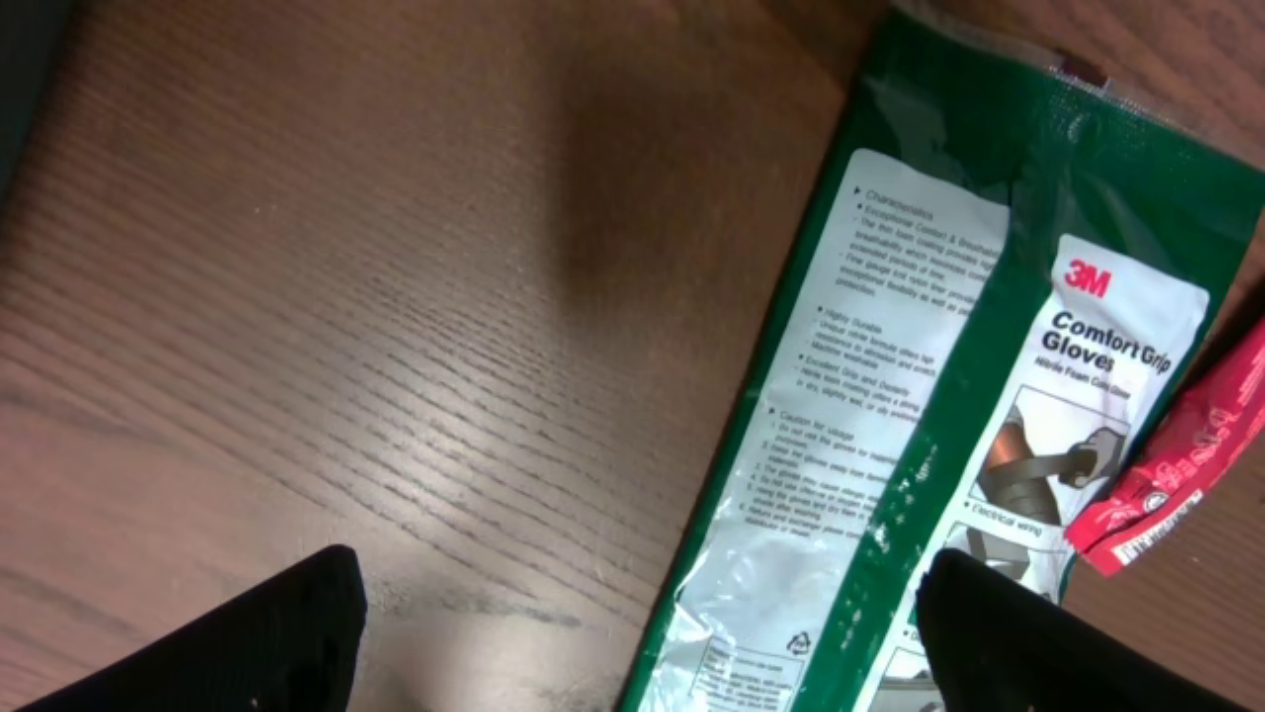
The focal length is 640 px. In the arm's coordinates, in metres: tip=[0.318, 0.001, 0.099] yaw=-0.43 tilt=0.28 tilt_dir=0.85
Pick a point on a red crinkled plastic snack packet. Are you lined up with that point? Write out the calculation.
Red crinkled plastic snack packet: at (1210, 428)
Going straight down, the gripper lands at: (606, 398)
Offset right in the picture: about 0.189 m
Offset up in the picture: about -0.008 m
Picture right, in the arm's axes = (cos(yaw), sin(yaw)) = (cos(-0.43), sin(-0.43)) = (0.909, -0.417)
Picture up, in the arm's axes = (-sin(yaw), cos(yaw)) = (0.417, 0.909)
Move = offset right * picture right + offset up * picture up = 0.189 * (0.909, -0.417) + (-0.008) * (0.417, 0.909) = (0.168, -0.086) m
Goal = tip + move = (0.318, 0.001) + (0.168, -0.086) = (0.486, -0.085) m
Length of the move = sqrt(0.168^2 + (-0.086)^2) = 0.189 m
Lined up (within 0.02 m)? 0.189 >= 0.02, so no
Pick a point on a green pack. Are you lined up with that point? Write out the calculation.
Green pack: at (1024, 234)
Going straight down, the gripper lands at: (606, 398)
Offset right in the picture: about 0.123 m
Offset up in the picture: about 0.052 m
Picture right, in the arm's axes = (cos(yaw), sin(yaw)) = (cos(-0.43), sin(-0.43)) = (0.909, -0.417)
Picture up, in the arm's axes = (-sin(yaw), cos(yaw)) = (0.417, 0.909)
Move = offset right * picture right + offset up * picture up = 0.123 * (0.909, -0.417) + 0.052 * (0.417, 0.909) = (0.133, -0.004) m
Goal = tip + move = (0.318, 0.001) + (0.133, -0.004) = (0.451, -0.003) m
Length of the move = sqrt(0.133^2 + (-0.004)^2) = 0.133 m
Lined up (within 0.02 m)? 0.133 >= 0.02, so no
